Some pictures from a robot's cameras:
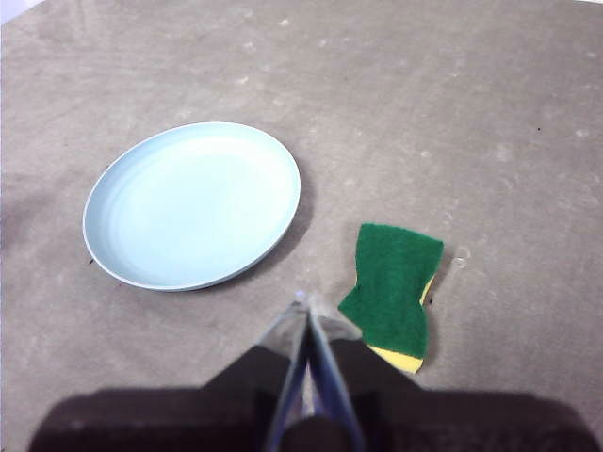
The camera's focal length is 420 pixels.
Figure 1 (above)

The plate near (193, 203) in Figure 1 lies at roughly forty-one centimetres from the camera.
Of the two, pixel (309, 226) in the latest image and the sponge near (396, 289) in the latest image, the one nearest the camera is the sponge near (396, 289) in the latest image.
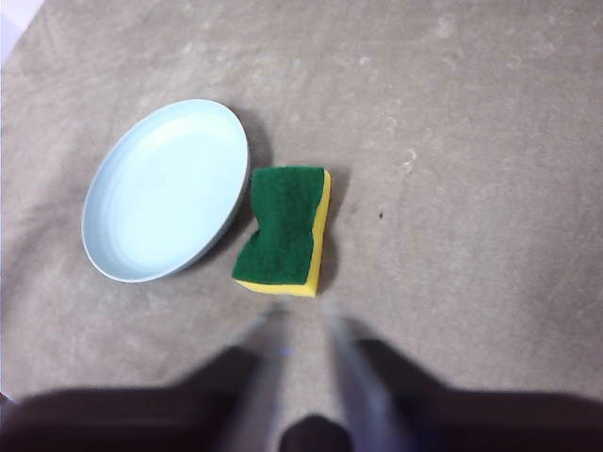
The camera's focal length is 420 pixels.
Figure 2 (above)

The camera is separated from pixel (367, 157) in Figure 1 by forty-four centimetres.
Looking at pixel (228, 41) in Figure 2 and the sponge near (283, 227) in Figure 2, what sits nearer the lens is the sponge near (283, 227) in Figure 2.
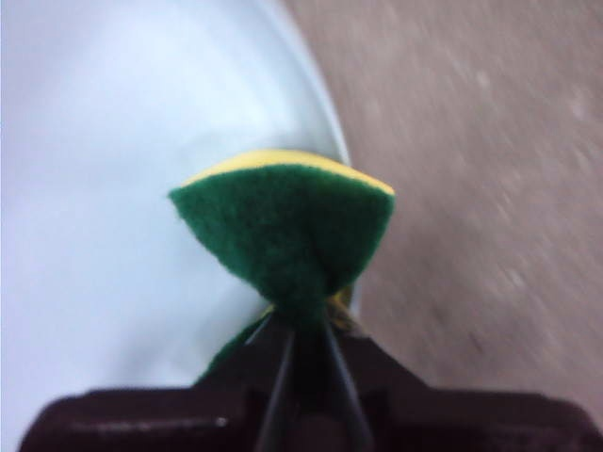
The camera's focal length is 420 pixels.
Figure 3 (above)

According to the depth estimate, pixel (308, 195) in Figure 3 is twelve centimetres from the camera.
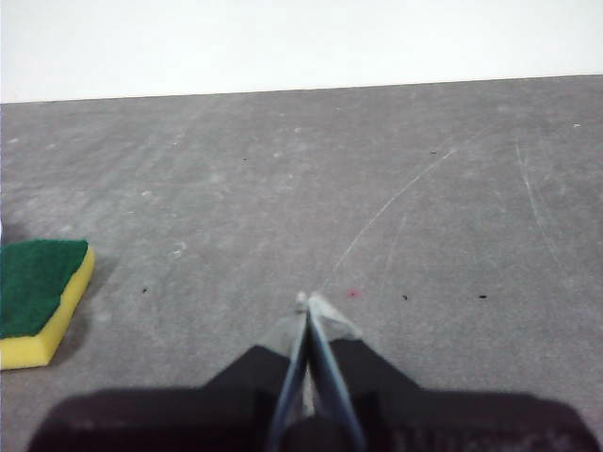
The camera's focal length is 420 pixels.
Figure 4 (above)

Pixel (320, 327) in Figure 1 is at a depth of eleven centimetres.
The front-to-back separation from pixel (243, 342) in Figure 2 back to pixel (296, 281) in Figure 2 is eighteen centimetres.
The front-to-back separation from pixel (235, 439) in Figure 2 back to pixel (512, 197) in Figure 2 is twenty-three centimetres.
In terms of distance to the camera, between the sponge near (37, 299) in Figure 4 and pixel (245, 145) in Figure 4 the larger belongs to pixel (245, 145) in Figure 4.
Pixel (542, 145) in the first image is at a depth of forty-three centimetres.
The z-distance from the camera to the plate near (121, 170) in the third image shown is twenty-two centimetres.
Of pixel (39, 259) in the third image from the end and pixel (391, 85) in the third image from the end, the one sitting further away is pixel (39, 259) in the third image from the end.
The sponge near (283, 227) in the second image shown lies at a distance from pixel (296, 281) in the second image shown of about four centimetres.
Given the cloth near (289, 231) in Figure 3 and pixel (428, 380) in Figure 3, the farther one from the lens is pixel (428, 380) in Figure 3.
